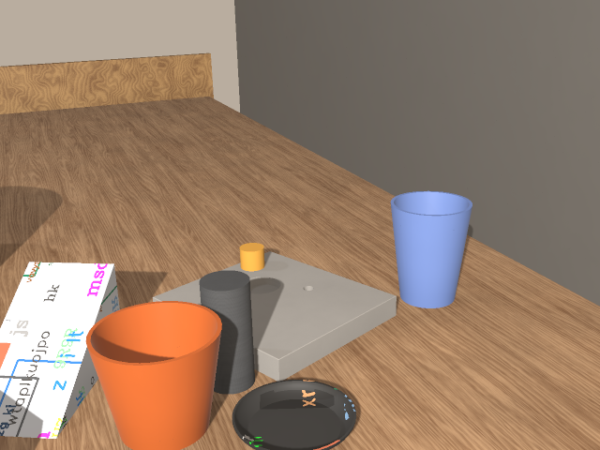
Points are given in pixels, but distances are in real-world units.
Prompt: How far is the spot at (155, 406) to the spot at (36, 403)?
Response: 0.116m

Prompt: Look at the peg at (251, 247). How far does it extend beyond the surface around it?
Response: 0.021m

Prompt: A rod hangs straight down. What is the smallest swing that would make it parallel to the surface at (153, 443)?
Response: 10°

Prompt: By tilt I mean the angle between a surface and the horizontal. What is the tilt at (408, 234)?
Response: 83°

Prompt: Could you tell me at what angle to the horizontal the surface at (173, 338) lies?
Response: 79°

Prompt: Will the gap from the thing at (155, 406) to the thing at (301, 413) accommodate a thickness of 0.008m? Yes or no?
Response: yes

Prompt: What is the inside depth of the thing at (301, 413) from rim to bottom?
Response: 0.010m

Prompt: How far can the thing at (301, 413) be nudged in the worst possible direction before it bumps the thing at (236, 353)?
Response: 0.020m

